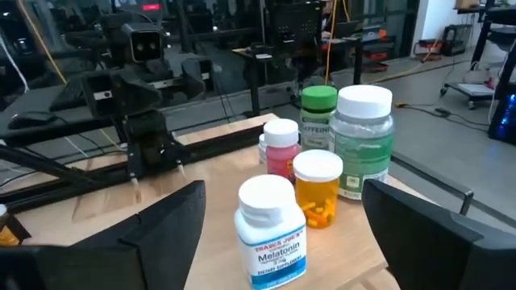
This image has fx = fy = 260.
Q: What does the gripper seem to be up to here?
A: Reaching toward a group of bottles
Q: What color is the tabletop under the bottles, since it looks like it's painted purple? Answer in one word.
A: Tan
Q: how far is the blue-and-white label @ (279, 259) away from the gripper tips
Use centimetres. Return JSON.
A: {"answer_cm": 10.5}
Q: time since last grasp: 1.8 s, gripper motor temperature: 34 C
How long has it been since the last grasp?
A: 1.8 seconds
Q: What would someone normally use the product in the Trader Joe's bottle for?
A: Melatonin is normally taken to help with sleep.
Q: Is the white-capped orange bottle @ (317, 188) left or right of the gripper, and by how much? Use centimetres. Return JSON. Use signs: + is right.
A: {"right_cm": 3.6}
